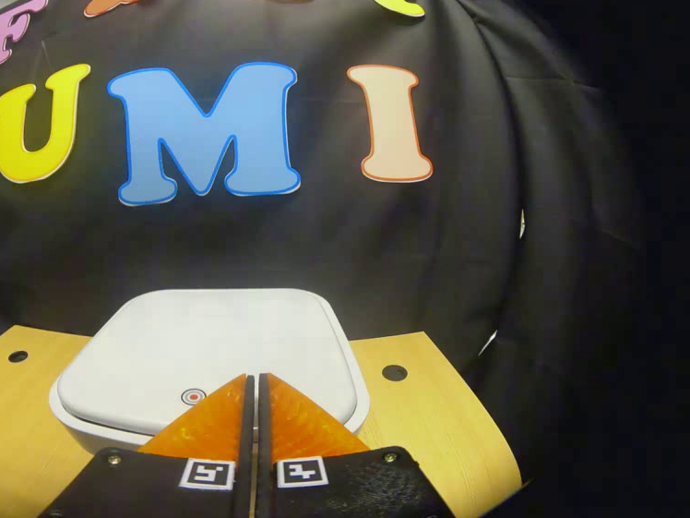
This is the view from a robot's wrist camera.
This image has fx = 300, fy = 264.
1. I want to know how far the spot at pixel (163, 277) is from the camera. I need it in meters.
0.467 m
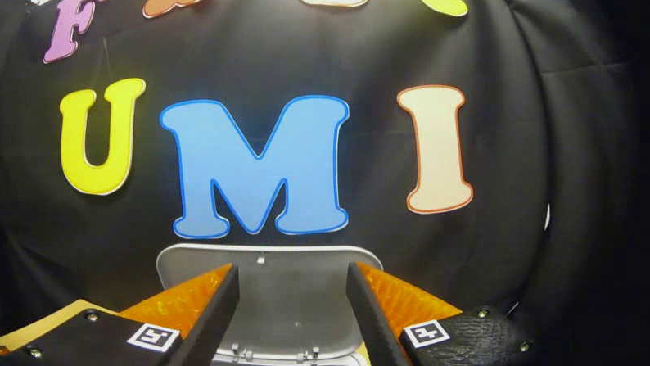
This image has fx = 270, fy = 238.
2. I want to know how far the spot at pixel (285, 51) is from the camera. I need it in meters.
0.424 m
